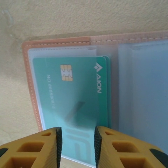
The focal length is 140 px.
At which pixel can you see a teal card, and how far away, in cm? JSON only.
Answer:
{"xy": [71, 101], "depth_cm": 9.8}

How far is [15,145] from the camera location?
0.211 feet

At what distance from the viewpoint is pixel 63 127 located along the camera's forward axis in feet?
0.361

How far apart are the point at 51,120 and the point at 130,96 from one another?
0.067 m

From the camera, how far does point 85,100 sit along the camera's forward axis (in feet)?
0.303

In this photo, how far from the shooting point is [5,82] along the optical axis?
0.138 meters

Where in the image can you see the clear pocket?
(82, 52)

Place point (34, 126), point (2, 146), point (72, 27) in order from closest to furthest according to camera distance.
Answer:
point (2, 146)
point (72, 27)
point (34, 126)

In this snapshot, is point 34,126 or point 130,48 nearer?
point 130,48

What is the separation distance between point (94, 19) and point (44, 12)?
1.46 inches

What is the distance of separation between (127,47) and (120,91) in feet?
0.086

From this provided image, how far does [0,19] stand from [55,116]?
9.4 cm

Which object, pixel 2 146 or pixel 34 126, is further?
pixel 34 126

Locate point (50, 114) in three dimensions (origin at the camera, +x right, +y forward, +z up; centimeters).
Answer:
(-2.8, 11.2, -2.5)

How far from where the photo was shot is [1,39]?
0.120m

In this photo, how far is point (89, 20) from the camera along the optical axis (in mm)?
82

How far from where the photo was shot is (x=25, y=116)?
0.143 meters

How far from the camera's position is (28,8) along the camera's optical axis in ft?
0.318

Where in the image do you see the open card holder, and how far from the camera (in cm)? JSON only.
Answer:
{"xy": [31, 87], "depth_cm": 12.4}

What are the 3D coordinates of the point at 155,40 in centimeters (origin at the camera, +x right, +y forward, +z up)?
(3.6, 7.1, 2.2)
